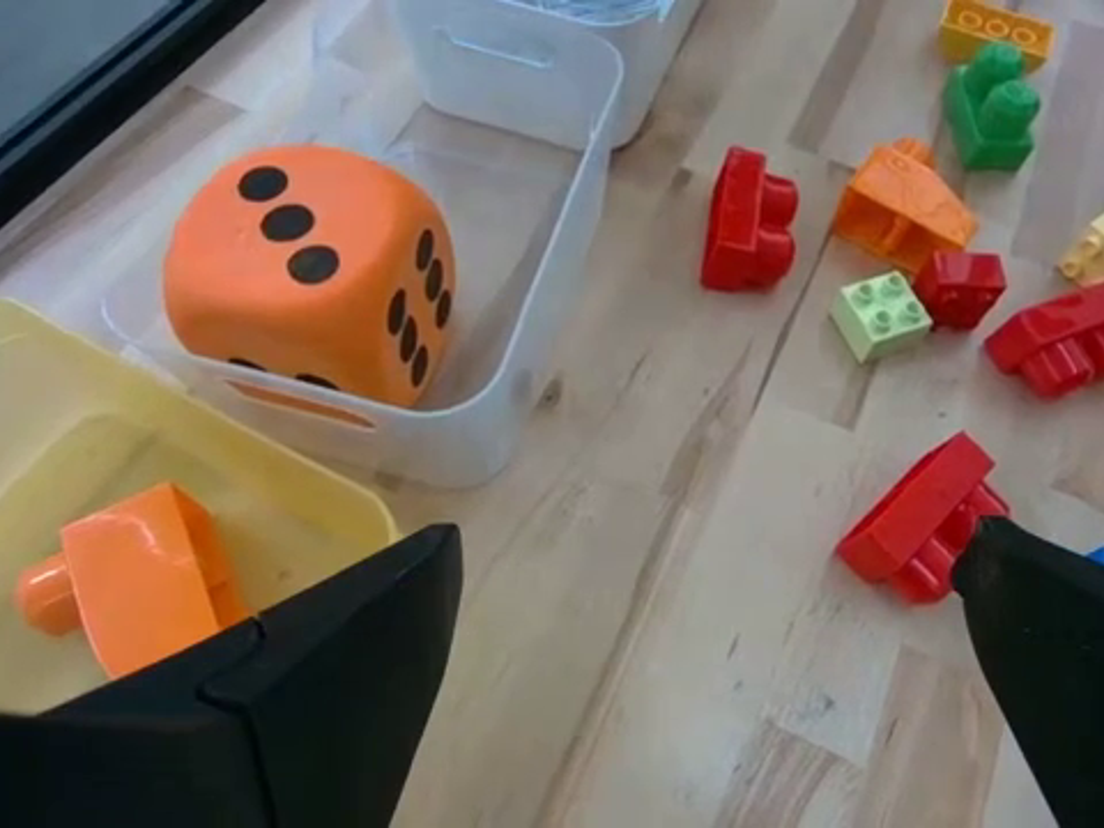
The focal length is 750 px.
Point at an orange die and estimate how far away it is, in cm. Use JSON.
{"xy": [309, 261], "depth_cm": 25.0}
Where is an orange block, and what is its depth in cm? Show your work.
Pixel: (902, 217)
Edge pixels: (853, 175), (971, 238)
Span in pixels = √((971 - 853)² + (238 - 175)²) = 134 px
True span ≈ 6.3 cm
Depth = focal length × true span / span in pixels = 750 × 6.3 / 134 = 35.3 cm
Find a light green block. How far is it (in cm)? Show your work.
Pixel: (882, 320)
Edge pixels: (842, 335), (914, 295)
Span in pixels = √((914 - 842)² + (335 - 295)²) = 82 px
True span ≈ 3.7 cm
Depth = focal length × true span / span in pixels = 750 × 3.7 / 82 = 33.8 cm
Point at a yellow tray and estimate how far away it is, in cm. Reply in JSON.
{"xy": [44, 428], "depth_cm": 30.4}
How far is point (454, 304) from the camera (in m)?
0.349
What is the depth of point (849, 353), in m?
0.349
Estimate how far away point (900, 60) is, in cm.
44.8
